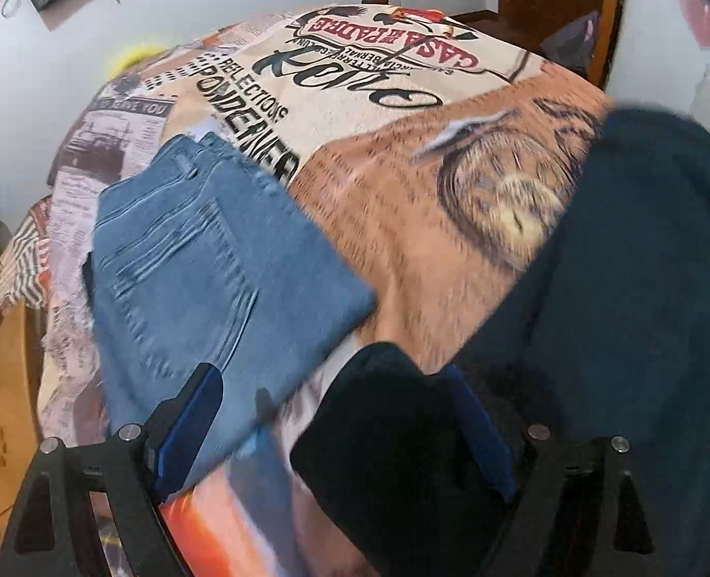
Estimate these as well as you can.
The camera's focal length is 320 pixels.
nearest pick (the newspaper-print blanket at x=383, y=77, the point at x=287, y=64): the newspaper-print blanket at x=383, y=77
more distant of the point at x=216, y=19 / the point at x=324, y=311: the point at x=216, y=19
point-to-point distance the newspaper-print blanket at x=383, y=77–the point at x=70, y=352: 46.7 centimeters
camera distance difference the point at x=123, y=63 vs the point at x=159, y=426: 64.1 centimeters
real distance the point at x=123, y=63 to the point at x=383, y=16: 106.4 centimeters
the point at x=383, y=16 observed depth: 33.1 centimeters
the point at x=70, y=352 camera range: 25.7 centimeters
